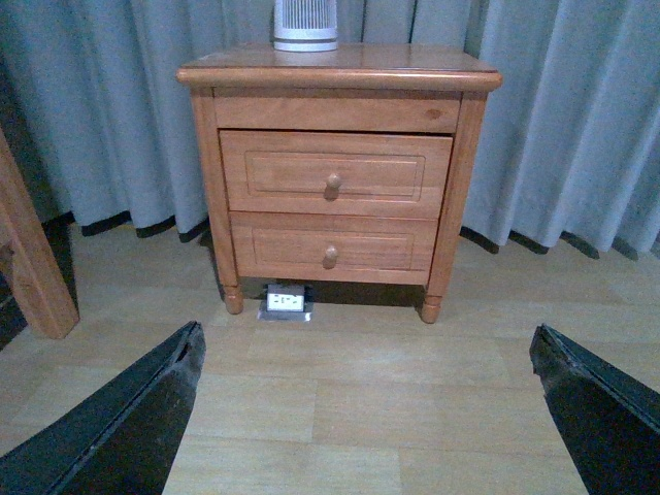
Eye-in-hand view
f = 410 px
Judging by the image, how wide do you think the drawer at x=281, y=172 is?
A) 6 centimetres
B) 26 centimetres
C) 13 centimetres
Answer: C
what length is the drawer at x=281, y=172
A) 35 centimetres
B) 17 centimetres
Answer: A
